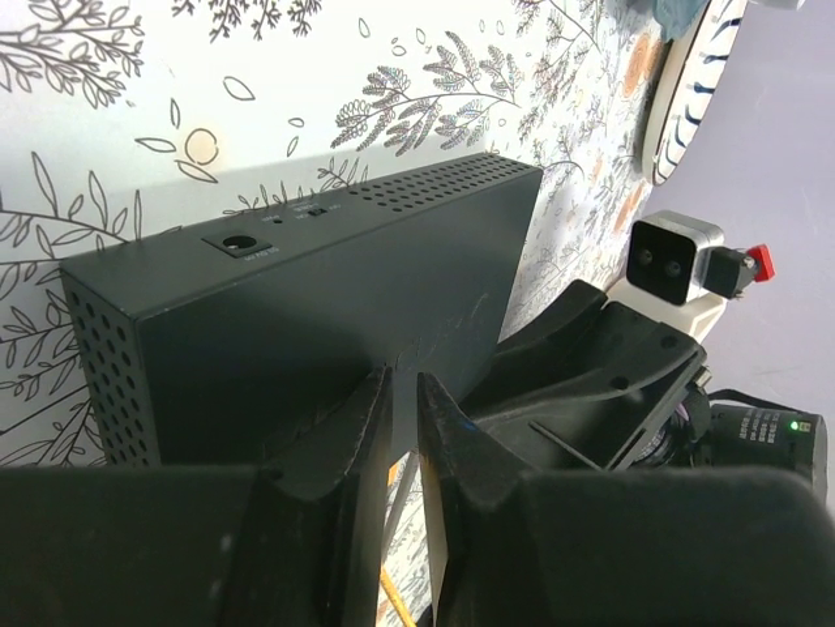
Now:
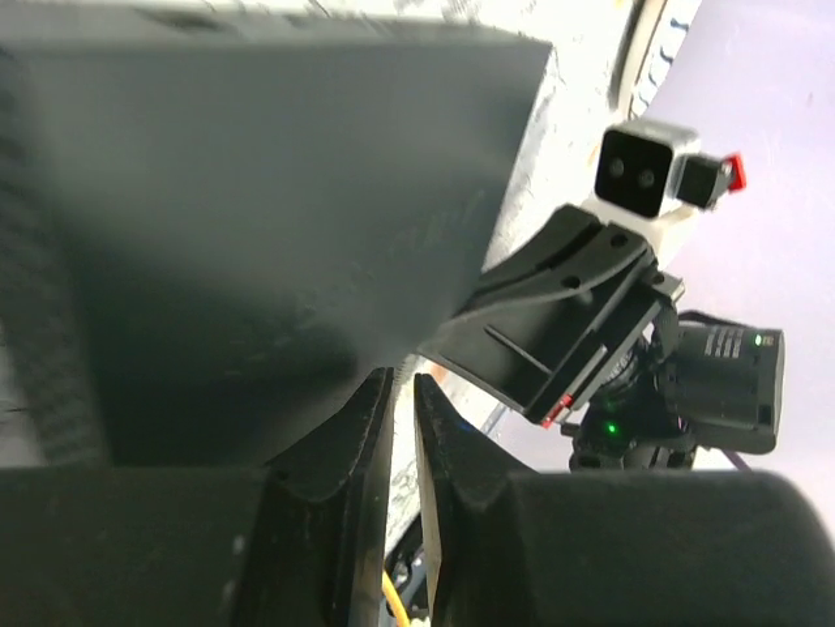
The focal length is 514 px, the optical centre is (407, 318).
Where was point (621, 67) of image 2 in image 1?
[642, 137]
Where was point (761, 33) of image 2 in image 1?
[789, 92]
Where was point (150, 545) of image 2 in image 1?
on the gripper
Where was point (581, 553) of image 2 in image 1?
on the gripper
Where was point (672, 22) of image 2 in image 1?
[696, 87]
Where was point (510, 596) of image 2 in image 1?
on the gripper
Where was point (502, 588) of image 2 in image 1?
on the gripper
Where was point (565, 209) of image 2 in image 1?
[579, 284]
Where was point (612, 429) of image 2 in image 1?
hidden
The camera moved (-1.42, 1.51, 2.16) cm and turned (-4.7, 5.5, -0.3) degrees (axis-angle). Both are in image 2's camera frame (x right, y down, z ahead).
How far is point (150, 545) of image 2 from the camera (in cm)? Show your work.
Same point in image 1: it moves with the camera, so can't triangulate
Depth ≈ 3.0 cm
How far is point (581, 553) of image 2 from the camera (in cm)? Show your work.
Same point in image 1: it moves with the camera, so can't triangulate
Depth ≈ 3.0 cm
